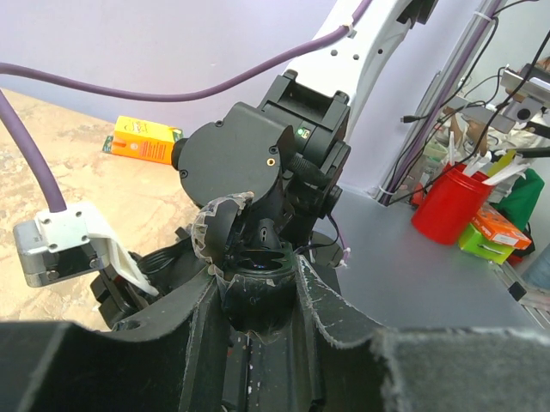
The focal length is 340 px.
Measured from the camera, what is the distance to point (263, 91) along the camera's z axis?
70.0 cm

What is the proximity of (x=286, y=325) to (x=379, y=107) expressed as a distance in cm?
69.1

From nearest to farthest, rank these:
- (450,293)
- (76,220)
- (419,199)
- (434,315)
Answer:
(76,220) < (434,315) < (450,293) < (419,199)

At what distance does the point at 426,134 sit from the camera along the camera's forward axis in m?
0.718

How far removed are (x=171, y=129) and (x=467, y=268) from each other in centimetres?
64.7

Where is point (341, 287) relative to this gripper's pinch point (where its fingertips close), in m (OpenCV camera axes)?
(0.096, 0.090, 0.336)

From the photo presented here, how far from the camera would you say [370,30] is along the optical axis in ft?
0.883

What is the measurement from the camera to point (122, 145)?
1.902 ft

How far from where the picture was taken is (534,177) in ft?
4.981

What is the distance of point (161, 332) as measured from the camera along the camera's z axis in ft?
0.216

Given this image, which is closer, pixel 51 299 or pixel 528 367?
pixel 528 367

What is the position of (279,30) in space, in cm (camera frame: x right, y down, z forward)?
(-0.2, -34.4, 64.3)

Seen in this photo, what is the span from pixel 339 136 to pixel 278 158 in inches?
4.26

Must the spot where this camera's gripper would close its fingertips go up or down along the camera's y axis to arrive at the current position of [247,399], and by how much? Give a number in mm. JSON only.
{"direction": "down", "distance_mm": 153}

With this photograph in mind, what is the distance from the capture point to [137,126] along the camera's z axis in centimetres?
60.0

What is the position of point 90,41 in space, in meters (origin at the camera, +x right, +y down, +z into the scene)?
(-0.372, -0.328, 0.649)

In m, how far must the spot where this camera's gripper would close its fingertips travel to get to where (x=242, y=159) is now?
0.060

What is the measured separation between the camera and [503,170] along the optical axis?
2.267 feet

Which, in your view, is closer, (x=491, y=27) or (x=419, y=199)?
(x=491, y=27)

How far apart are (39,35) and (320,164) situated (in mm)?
702

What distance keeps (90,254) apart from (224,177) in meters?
0.083

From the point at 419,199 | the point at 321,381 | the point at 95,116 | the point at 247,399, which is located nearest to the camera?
the point at 321,381

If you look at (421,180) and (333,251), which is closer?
(333,251)

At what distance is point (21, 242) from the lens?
0.166 meters

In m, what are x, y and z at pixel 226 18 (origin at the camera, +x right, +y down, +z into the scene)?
(-0.103, -0.362, 0.631)

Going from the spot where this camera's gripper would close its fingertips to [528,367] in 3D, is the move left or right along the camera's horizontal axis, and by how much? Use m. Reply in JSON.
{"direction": "right", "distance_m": 0.032}
